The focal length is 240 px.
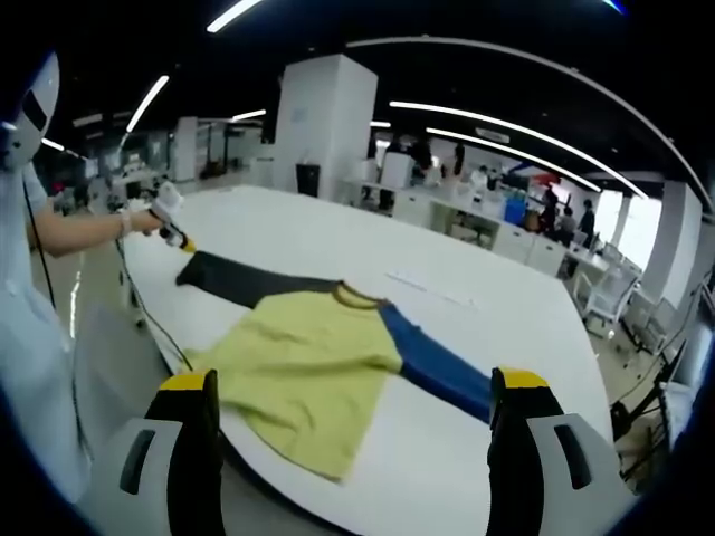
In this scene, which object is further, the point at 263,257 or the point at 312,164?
the point at 312,164

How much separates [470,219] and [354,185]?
1991 mm

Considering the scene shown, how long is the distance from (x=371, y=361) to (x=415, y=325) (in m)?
0.155

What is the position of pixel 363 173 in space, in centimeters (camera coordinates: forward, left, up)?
(273.1, -12.7, 115.6)

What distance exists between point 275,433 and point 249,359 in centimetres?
13.7

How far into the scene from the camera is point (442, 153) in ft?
19.367

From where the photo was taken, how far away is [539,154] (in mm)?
4413

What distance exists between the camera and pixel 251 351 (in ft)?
1.161

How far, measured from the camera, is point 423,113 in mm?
5221

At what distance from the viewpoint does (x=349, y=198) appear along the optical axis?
3.413 m

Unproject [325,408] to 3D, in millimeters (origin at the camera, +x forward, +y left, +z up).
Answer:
(288, 38, -195)

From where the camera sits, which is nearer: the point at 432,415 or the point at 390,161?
the point at 432,415

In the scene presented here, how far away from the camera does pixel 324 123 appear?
2.605 meters

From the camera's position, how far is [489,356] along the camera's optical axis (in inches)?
16.13

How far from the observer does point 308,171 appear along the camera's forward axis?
2.706 meters

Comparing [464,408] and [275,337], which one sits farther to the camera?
[275,337]

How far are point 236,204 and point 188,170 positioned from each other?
5.419 metres
